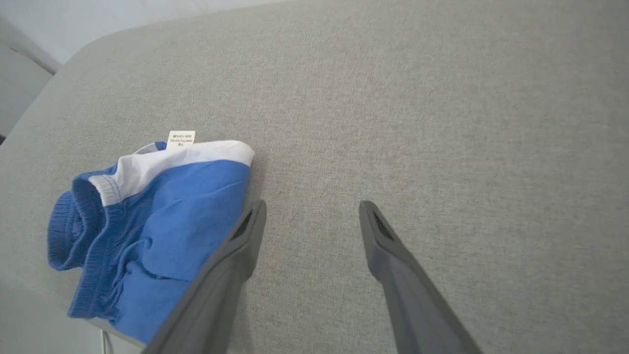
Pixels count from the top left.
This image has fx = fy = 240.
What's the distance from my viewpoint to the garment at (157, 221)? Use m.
Approximately 0.185m
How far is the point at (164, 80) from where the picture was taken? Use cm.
Approximately 32.0cm
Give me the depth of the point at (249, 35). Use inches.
Approximately 13.1in
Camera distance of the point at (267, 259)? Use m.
Approximately 0.198m
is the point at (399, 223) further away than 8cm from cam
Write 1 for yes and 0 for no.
1
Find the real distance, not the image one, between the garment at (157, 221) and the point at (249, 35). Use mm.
Approximately 276mm
